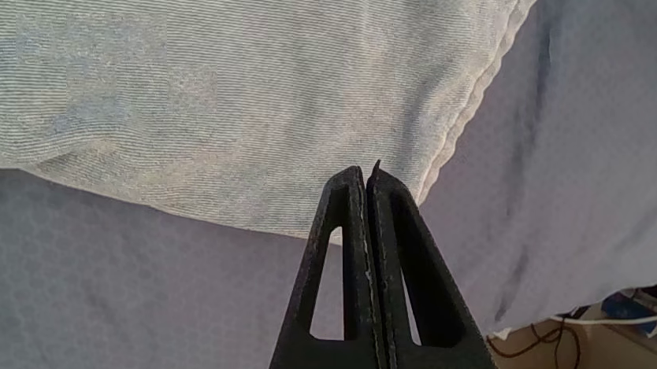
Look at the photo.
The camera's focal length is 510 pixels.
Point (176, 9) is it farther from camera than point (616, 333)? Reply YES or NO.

NO

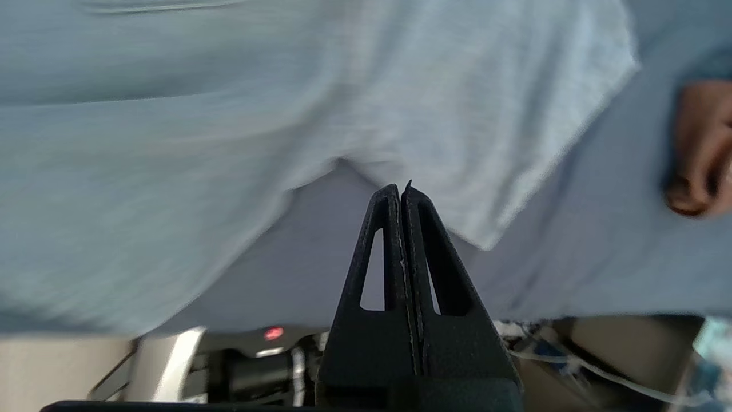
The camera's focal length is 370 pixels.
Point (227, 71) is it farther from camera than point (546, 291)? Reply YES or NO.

NO

